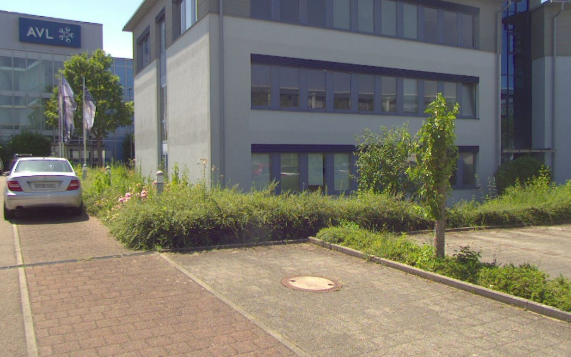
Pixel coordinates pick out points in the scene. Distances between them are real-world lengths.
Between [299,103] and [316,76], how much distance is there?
1.35 meters

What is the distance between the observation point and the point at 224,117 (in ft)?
52.6

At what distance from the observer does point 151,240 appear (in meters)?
7.31

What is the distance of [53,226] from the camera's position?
9.27 meters

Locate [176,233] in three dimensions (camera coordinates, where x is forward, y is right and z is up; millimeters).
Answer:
(7187, -1739, -846)

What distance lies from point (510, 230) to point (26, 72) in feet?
148

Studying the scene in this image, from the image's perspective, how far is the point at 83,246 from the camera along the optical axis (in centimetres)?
724

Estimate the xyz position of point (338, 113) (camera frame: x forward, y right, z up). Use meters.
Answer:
(18.59, 2.08, 2.51)

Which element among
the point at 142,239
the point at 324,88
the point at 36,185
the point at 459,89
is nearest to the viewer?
the point at 142,239

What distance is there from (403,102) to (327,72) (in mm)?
4103

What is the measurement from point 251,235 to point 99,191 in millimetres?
5074

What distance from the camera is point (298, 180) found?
18066 mm

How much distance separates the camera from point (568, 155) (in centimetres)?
2453

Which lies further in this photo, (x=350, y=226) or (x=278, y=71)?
(x=278, y=71)

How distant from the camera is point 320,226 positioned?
8.82 metres

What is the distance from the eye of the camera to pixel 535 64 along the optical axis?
25.1 m

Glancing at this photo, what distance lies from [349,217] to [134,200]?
4.12 m

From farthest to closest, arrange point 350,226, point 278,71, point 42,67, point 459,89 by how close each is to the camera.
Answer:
point 42,67, point 459,89, point 278,71, point 350,226

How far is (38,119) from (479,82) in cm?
4060

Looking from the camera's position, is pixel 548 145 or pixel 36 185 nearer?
pixel 36 185

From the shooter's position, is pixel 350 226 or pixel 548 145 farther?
pixel 548 145

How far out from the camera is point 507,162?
851 inches

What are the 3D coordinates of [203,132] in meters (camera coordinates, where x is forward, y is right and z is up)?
(16.60, -3.01, 1.61)
